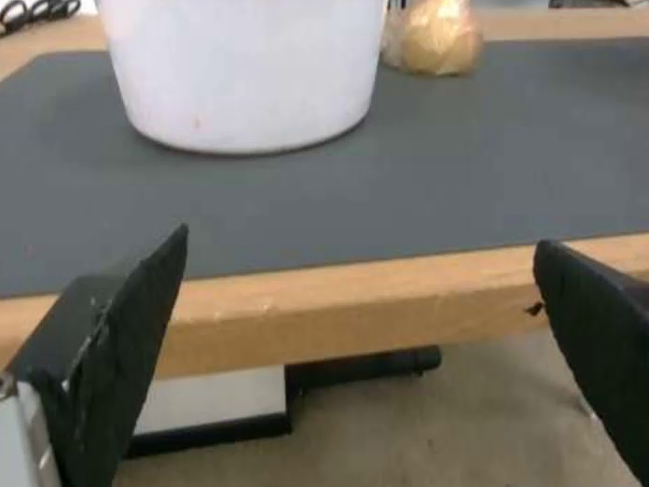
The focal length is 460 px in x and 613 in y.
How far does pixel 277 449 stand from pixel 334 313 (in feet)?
3.171

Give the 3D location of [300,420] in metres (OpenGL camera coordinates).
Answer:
(-0.061, -0.343, -1.163)

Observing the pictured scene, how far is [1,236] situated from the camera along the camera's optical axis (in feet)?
0.764

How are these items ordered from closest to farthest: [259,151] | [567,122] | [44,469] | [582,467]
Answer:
[44,469], [259,151], [567,122], [582,467]

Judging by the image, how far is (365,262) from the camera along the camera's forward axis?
0.228 m

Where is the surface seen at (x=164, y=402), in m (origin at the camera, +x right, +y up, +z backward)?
(-0.388, -0.290, -1.090)

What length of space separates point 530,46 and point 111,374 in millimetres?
619

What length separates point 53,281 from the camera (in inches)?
8.17

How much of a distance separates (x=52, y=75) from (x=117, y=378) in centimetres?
44.5

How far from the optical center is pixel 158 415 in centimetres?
109.2

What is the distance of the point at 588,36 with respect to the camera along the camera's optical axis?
63.5 cm

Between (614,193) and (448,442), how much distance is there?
94.2 centimetres

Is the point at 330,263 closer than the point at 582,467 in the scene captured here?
Yes

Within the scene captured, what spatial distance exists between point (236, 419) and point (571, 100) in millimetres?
943

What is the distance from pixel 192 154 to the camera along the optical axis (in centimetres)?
31.0

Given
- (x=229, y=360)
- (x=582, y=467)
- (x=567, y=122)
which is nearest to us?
(x=229, y=360)

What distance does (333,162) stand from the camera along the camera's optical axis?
1.000 ft

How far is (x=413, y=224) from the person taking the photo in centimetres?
25.0

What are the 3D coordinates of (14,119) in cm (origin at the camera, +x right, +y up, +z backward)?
(-24.6, 7.3, -35.6)

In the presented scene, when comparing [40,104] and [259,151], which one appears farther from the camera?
[40,104]

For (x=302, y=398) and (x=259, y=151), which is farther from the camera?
(x=302, y=398)

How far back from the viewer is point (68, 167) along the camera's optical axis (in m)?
0.292

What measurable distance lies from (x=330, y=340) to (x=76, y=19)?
68.5 cm
